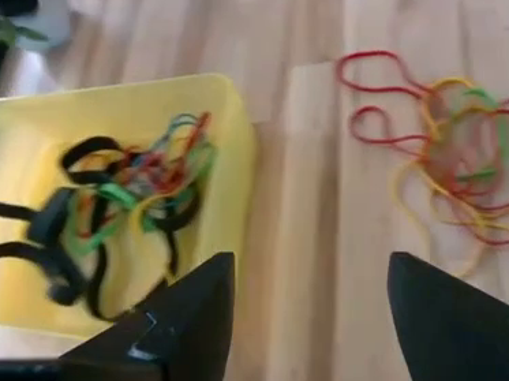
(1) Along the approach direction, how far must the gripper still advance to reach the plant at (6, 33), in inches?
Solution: 13.6
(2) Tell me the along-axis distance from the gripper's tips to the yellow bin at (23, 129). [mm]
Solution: 312
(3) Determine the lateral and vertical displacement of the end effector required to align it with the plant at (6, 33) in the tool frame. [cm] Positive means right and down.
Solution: -27.2, -6.1
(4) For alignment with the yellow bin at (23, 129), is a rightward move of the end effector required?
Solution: No.
